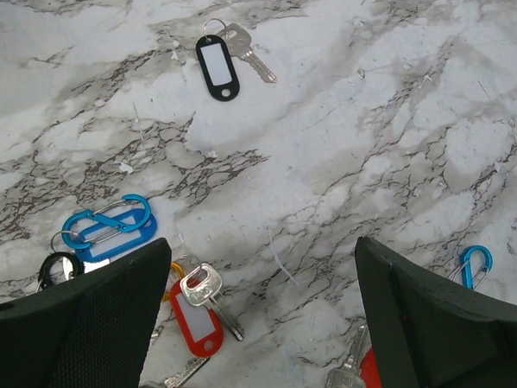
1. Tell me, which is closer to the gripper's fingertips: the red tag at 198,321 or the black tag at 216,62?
the red tag
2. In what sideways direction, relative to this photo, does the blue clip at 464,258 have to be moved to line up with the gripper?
left
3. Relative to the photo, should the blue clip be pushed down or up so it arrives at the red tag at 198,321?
down
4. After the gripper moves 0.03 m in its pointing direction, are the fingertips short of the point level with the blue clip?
yes
